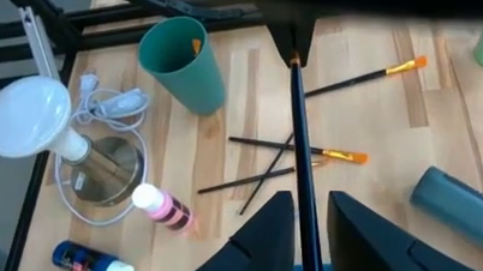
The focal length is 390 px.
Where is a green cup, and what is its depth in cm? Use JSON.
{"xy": [188, 73], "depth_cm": 46.7}
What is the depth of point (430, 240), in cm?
43.1
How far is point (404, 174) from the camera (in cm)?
47.0
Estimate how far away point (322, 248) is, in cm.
45.1
